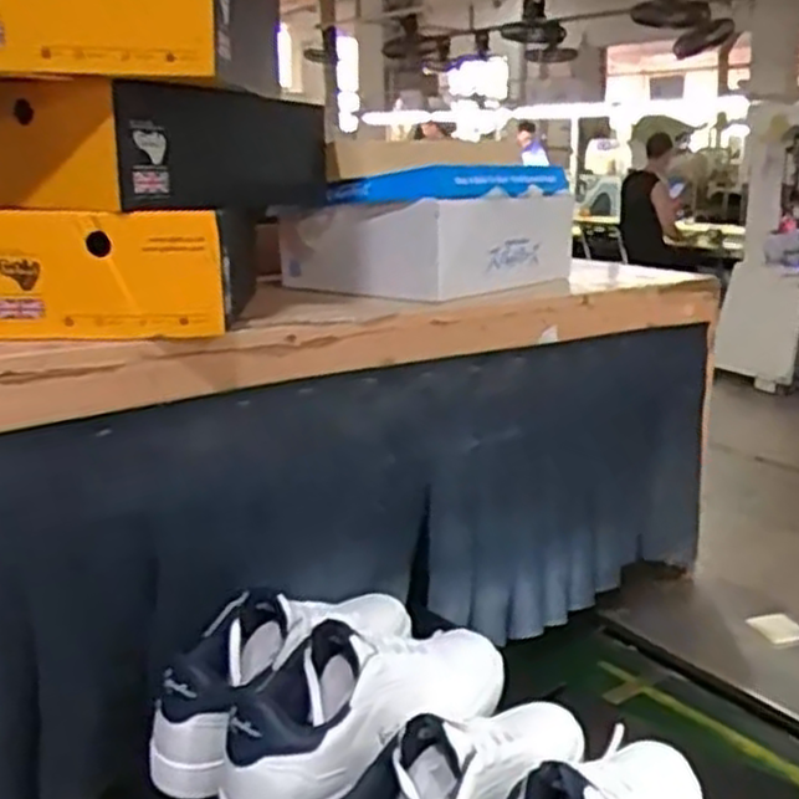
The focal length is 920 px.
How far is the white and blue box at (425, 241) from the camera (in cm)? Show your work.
Opposite edges: (279, 237), (571, 231)
Real size ≈ 36.9 cm
Apparent size = √((571 - 279)² + (237 - 231)²) = 292 px
Distance = focal length × real size / apparent size = 920 × 36.9 / 292 = 116.3 cm
